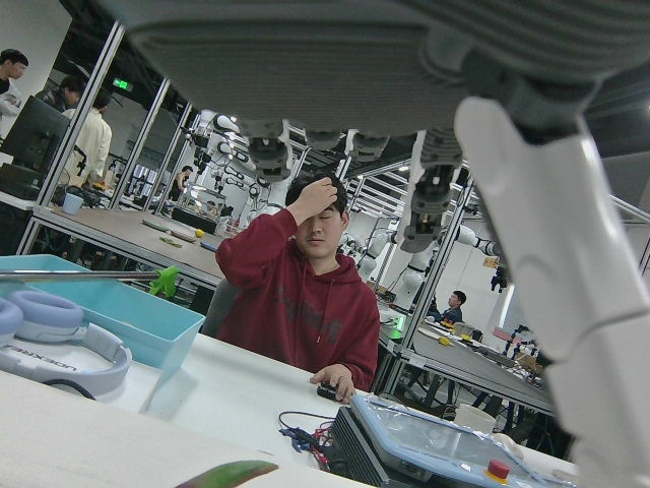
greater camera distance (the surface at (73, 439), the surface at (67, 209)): the surface at (67, 209)
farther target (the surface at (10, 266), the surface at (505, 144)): the surface at (10, 266)
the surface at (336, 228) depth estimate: 53.1 inches
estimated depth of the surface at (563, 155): 3.1 inches
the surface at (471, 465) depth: 27.4 inches
